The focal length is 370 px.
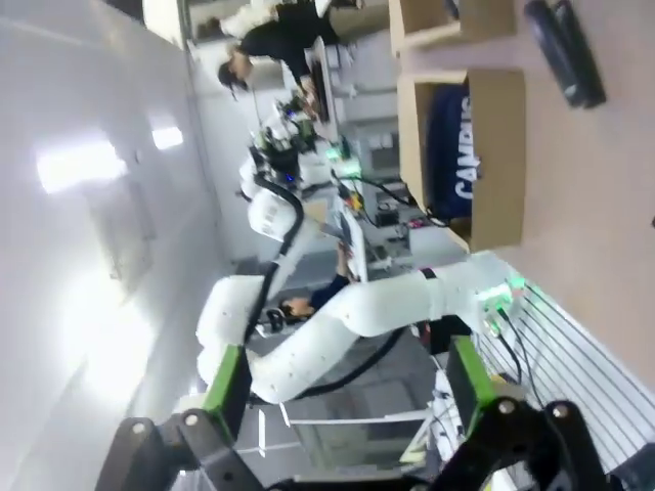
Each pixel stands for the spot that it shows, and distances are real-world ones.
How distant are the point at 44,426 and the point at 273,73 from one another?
18.329 ft

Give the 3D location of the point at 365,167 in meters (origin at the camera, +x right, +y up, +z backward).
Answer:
(0.226, 0.502, -2.160)

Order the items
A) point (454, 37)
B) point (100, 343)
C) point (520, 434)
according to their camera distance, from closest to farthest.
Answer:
point (520, 434) < point (454, 37) < point (100, 343)

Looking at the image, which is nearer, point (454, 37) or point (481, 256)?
point (454, 37)

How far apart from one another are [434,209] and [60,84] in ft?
8.527

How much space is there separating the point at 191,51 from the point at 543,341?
240.03 inches

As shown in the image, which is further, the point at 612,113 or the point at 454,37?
the point at 454,37

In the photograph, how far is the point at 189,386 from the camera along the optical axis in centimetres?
346.6

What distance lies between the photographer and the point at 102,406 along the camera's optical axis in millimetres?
1917

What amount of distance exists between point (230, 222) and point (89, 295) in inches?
163.53

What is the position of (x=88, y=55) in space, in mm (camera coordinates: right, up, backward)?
(-1910, 1555, -2196)

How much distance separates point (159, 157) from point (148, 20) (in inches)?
102.64

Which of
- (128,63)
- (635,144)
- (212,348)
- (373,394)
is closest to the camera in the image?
(635,144)

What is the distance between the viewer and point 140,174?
3179 mm

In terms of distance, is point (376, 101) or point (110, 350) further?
point (376, 101)

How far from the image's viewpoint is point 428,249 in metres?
2.367

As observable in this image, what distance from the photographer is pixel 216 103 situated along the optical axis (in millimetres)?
5426

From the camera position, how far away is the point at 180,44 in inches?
185.75

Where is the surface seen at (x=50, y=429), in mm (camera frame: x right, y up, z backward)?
(-1459, -937, -1375)

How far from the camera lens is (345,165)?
7.239 feet

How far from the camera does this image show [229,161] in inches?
229.49

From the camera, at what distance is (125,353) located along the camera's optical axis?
2.369 m

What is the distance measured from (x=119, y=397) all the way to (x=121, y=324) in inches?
21.80
